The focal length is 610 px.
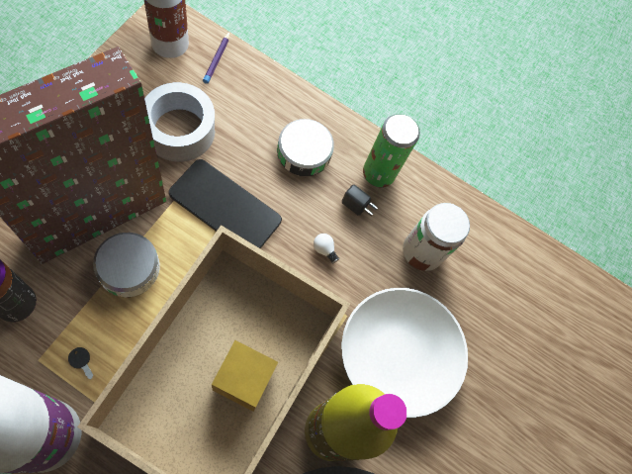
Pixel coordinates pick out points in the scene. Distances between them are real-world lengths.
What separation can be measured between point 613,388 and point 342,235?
0.448 m

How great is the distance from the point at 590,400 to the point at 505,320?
15.9 cm

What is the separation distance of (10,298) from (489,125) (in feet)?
4.729

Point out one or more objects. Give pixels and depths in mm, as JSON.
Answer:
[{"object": "key", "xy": [80, 360], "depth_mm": 792}, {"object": "can", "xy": [127, 264], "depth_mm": 813}]

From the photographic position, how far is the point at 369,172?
92.6 centimetres

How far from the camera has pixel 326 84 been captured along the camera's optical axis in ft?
5.816

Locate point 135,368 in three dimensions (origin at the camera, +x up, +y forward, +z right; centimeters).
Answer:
(-16.9, 77.7, -23.1)

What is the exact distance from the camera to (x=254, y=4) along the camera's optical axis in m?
1.839

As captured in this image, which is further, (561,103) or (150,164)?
(561,103)

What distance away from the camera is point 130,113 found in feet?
2.136

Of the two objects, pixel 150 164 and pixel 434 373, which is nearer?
pixel 150 164

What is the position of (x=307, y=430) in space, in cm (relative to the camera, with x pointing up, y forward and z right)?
(-24.9, 78.3, -1.2)

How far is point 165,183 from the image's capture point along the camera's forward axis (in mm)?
903

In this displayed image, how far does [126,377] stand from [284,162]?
383mm

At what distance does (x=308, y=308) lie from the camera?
0.861 meters

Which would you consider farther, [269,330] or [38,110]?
[269,330]

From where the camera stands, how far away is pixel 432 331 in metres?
0.868

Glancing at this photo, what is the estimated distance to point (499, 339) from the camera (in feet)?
2.922
